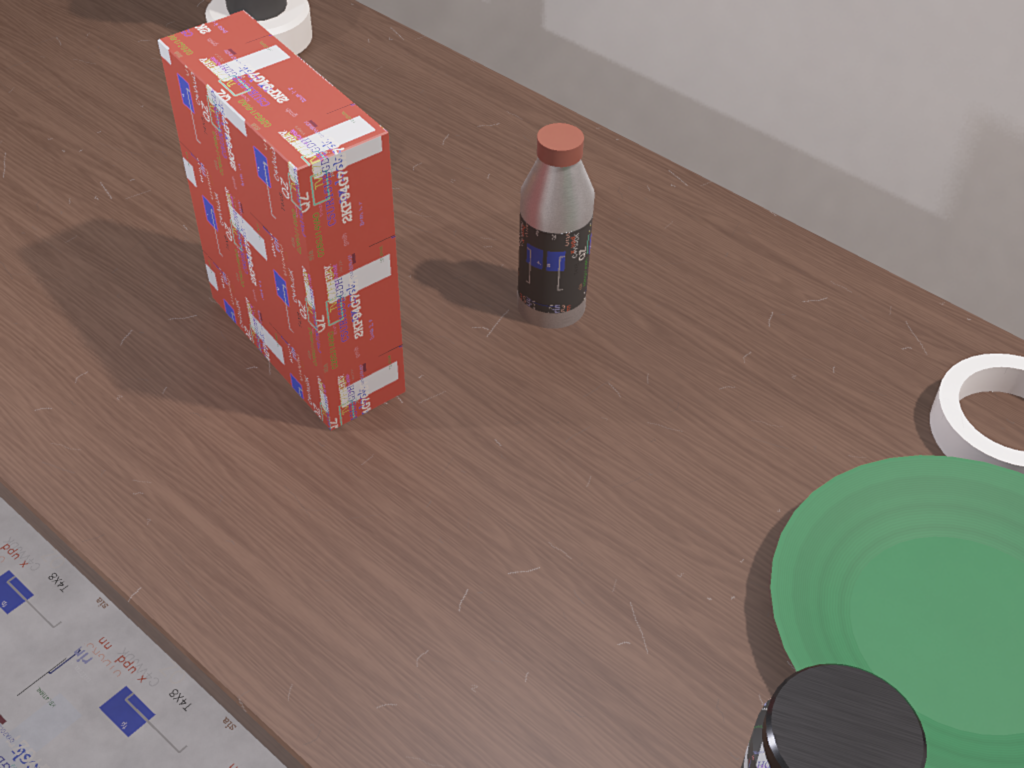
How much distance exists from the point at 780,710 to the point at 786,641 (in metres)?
0.142

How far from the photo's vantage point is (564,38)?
1.418m

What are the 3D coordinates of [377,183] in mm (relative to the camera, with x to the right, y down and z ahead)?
(-77, -114, 704)

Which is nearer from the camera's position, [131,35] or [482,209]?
[482,209]

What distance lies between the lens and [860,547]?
74.7 centimetres

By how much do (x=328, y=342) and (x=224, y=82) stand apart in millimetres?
164

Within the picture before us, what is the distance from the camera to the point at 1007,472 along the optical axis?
0.769 metres

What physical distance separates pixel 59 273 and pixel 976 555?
0.665 metres

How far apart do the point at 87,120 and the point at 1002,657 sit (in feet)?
2.692

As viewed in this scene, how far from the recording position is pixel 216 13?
1.106 meters

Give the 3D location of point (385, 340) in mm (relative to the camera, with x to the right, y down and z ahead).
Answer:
(-81, -28, 792)

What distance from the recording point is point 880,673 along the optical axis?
2.266 ft

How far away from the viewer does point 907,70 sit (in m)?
1.140

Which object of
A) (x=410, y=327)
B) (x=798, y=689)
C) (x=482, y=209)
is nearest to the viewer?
(x=798, y=689)

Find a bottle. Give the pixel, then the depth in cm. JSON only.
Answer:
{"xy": [555, 230], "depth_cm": 81.8}

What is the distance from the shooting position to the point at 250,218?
2.476 feet

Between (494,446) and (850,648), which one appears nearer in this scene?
(850,648)

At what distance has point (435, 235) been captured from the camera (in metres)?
0.953
